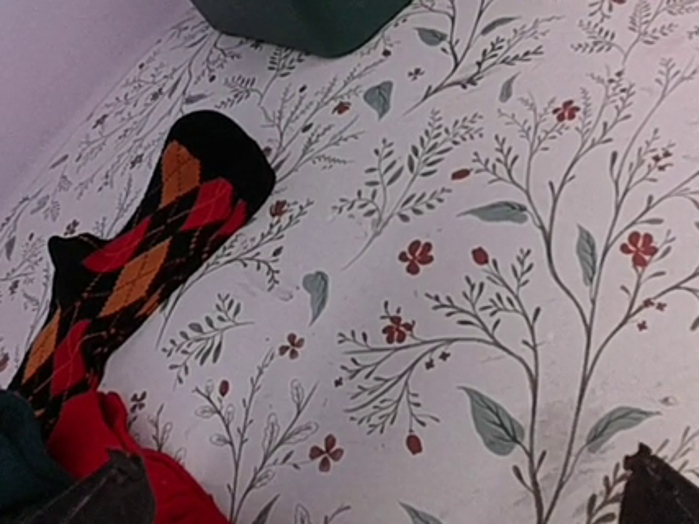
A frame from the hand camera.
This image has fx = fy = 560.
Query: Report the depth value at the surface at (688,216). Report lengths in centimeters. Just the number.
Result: 19.3
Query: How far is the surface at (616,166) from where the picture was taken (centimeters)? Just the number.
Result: 22.2
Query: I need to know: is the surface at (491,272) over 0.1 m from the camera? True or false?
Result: true
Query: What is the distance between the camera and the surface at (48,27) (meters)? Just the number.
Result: 0.480
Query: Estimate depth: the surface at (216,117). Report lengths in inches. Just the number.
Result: 12.1
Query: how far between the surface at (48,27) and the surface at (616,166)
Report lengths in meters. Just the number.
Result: 0.536
